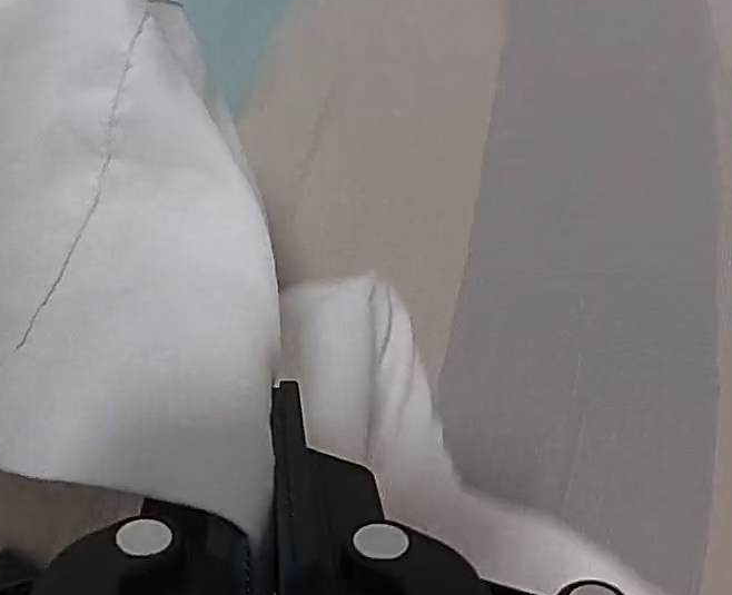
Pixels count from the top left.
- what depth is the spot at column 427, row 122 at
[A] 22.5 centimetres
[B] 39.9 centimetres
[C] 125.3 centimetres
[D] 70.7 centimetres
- B
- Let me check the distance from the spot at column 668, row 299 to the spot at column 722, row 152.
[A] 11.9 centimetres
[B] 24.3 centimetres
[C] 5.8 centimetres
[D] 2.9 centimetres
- A
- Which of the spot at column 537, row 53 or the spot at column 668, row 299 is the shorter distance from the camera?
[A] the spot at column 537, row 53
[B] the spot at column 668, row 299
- B
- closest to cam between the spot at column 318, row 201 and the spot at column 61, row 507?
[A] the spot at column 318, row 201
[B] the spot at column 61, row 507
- B
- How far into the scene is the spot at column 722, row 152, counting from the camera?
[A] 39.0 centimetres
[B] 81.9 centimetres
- A
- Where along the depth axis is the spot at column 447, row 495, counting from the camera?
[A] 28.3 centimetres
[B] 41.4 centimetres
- A
